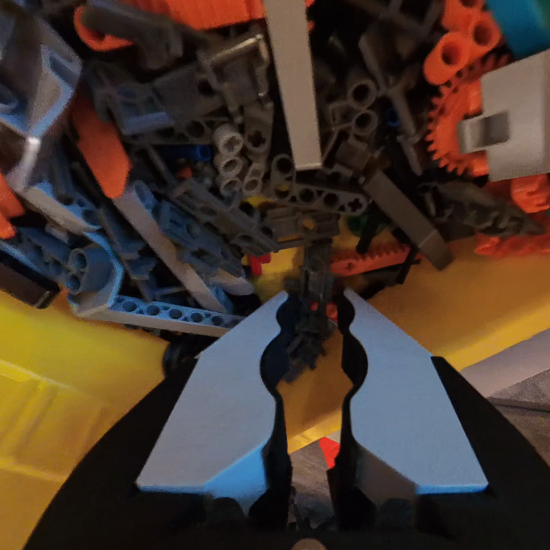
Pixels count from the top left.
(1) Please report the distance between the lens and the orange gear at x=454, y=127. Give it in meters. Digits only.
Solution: 0.092
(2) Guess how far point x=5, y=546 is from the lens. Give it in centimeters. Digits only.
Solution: 9.5
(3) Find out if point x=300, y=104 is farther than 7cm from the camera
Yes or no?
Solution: yes
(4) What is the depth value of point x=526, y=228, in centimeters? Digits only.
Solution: 9.7
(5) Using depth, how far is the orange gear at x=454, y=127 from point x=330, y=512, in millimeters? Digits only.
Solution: 2451
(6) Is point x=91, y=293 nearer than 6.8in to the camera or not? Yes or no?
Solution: yes
